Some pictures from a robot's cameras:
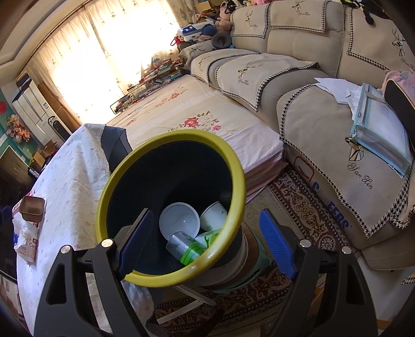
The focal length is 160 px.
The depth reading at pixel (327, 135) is 16.8 inches.
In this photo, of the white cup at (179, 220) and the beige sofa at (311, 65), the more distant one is the beige sofa.
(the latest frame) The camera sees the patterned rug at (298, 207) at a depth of 28.6 inches.
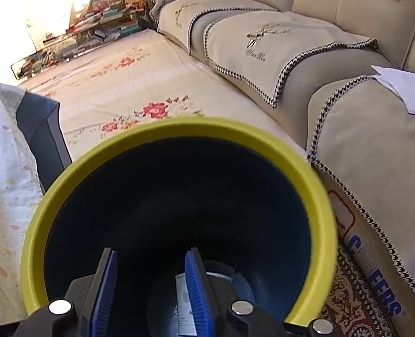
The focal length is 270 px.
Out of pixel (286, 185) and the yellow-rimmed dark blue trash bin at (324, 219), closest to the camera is the yellow-rimmed dark blue trash bin at (324, 219).
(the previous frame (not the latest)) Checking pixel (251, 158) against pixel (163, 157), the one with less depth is pixel (163, 157).
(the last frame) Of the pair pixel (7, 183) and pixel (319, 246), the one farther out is pixel (7, 183).
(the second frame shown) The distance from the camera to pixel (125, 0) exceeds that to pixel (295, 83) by 53.4 inches.
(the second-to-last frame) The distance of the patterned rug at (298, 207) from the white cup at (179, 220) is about 26.5 inches.
